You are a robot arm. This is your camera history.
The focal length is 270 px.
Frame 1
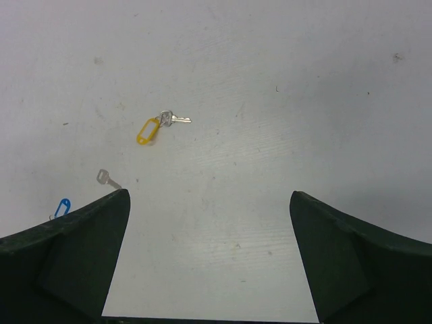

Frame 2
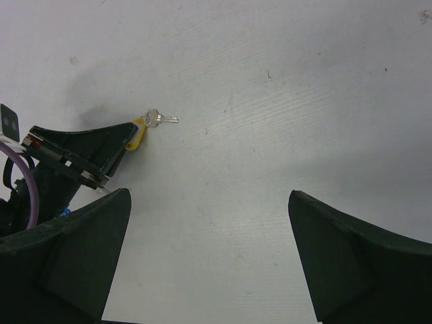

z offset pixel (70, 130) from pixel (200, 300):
0.062 m
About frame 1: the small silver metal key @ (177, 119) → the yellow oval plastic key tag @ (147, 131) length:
0.052 m
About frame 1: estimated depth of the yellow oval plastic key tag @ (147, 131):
0.416 m
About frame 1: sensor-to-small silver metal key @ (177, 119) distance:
0.407 m
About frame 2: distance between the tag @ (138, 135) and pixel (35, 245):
0.309 m
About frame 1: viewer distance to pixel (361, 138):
0.327 m
